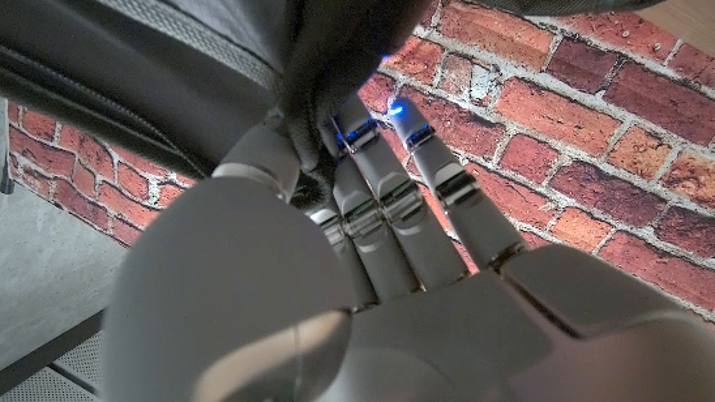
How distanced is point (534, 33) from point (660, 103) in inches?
8.50

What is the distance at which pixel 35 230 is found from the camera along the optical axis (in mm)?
884

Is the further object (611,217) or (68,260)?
(68,260)

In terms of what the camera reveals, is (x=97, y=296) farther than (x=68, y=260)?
Yes

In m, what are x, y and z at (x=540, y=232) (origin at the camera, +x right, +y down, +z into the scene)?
(0.336, 0.055, 0.519)

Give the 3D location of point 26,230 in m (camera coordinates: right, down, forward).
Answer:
(-0.952, 0.081, 0.861)

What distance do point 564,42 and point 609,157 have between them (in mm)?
183

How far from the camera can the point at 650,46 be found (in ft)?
1.385

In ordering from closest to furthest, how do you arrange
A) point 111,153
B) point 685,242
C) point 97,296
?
point 685,242 < point 111,153 < point 97,296

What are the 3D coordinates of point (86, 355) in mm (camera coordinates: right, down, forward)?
(-1040, 549, 1112)

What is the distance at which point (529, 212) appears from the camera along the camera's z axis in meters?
0.514

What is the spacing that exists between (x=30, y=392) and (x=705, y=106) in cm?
183.3

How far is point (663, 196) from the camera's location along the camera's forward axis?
46.8 centimetres

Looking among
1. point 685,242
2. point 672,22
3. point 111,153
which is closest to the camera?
point 672,22

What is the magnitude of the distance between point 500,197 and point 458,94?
183 millimetres

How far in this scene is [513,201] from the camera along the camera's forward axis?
51.6 centimetres

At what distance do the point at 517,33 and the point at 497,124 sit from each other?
0.124 meters

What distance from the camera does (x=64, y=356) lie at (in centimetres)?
107.5

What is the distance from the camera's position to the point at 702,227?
1.505ft

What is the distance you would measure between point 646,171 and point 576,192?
0.342 feet

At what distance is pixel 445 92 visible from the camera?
49.6 centimetres

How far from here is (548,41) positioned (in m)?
0.447

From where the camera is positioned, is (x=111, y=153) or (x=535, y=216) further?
(x=111, y=153)
